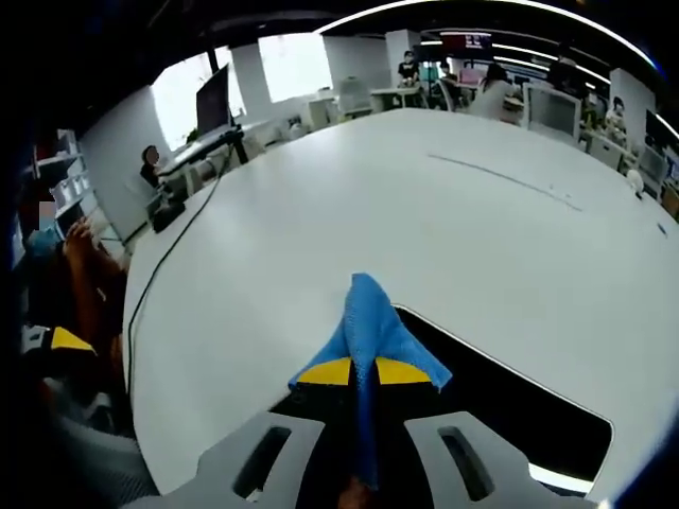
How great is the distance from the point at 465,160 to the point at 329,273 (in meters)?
0.316

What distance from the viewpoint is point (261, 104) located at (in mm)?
3569

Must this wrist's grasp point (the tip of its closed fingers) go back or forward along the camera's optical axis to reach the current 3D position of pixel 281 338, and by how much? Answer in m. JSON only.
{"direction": "forward", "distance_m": 0.025}

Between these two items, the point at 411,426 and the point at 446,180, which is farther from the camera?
the point at 446,180

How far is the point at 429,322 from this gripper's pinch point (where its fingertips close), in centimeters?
4.3

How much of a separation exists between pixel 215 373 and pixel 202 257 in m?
0.176

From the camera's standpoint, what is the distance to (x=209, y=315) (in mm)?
178

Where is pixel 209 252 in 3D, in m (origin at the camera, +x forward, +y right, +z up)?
(0.254, -0.191, 0.009)

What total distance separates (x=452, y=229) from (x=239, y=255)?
235mm

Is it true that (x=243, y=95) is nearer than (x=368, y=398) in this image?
No

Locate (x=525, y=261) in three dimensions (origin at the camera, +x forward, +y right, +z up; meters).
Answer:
(0.163, 0.159, -0.002)

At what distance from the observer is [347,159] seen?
1.287 ft

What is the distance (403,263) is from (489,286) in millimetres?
76

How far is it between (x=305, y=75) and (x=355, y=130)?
196.34 inches

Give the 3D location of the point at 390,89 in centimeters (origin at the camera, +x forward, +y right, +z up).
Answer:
(283.6, 60.6, 276.2)

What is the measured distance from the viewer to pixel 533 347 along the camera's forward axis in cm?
11.0

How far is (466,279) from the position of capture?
164mm

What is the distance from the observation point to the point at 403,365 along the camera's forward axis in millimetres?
93

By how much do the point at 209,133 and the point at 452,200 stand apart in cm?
84.8

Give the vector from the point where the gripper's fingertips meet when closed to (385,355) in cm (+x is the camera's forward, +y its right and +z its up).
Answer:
(-1.9, 0.5, 0.5)

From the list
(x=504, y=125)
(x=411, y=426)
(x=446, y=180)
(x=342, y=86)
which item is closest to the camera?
(x=411, y=426)

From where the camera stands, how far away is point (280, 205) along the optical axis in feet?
0.993

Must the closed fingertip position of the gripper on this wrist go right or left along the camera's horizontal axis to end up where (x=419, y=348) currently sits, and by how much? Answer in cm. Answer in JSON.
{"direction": "right", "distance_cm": 2.5}

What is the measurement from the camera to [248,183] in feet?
1.331

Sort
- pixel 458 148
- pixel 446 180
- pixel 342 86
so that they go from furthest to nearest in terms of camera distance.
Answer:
pixel 342 86 > pixel 458 148 > pixel 446 180

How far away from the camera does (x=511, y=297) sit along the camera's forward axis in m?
0.143
